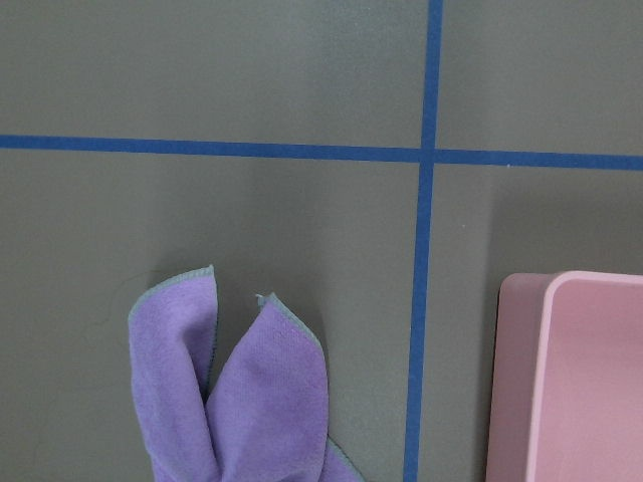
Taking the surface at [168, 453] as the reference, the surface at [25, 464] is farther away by 7.8 cm.
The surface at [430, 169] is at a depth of 32.8 cm.
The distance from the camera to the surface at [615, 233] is 31.9 cm.
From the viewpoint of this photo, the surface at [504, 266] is 32.5 cm away.
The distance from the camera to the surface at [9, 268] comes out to 35.4 cm.
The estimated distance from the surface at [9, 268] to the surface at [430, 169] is 32.4 cm.
